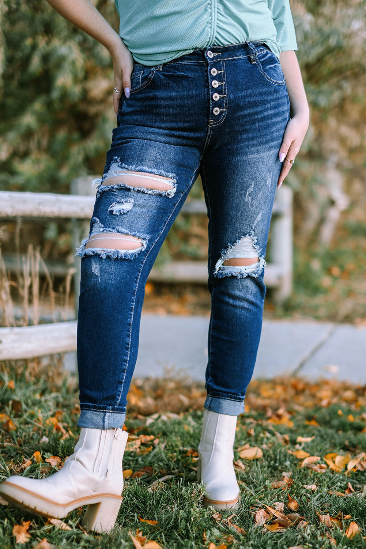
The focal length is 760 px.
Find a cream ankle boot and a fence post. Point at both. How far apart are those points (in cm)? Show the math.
Cream ankle boot: at (218, 461), depth ≈ 199.0 cm
Fence post: at (282, 242), depth ≈ 498.9 cm
Difference in the image plane ≈ 89.3 cm
Depth difference = 498.9 - 199.0 = 299.9 cm
Straight-line distance = √(difference in the image plane² + depth difference²) = √(89.3² + 299.9²) = 312.9 cm
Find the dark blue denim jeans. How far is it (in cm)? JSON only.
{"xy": [239, 201], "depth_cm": 193.2}
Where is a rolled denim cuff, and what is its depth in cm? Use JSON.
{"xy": [101, 419], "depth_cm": 175.8}
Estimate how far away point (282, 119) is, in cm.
195.9
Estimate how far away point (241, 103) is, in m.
1.87
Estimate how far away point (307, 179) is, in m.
5.72
